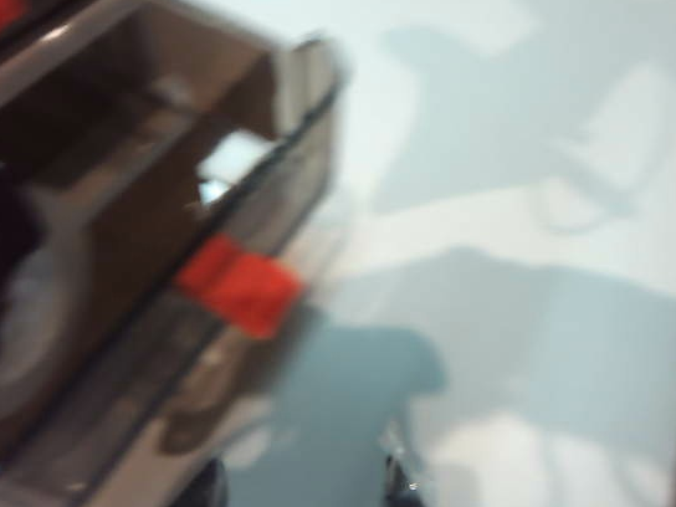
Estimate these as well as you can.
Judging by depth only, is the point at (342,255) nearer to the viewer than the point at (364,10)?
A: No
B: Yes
B
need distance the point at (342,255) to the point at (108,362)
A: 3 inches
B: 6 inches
B
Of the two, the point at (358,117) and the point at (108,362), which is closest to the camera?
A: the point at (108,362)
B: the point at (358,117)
A
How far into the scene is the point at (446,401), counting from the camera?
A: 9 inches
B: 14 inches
A
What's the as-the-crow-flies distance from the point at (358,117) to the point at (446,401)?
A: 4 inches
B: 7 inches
B
